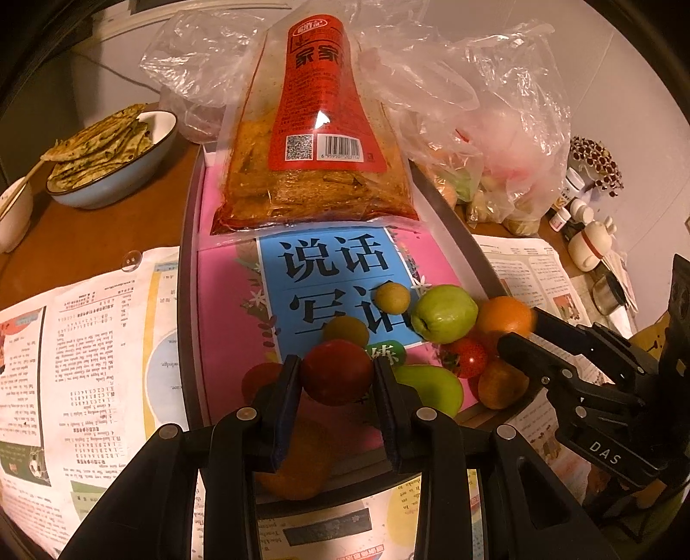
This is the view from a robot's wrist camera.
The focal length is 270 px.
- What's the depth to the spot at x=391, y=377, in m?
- around 0.098 metres
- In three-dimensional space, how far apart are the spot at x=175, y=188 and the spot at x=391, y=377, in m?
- around 0.272 metres
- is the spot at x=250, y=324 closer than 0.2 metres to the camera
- yes
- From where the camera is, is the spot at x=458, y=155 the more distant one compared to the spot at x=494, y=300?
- yes
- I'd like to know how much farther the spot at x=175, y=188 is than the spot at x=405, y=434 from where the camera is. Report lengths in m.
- around 0.156 metres
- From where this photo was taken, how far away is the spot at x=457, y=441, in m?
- around 0.061 metres
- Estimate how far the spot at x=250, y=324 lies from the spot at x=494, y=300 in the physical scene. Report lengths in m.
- around 0.169 metres
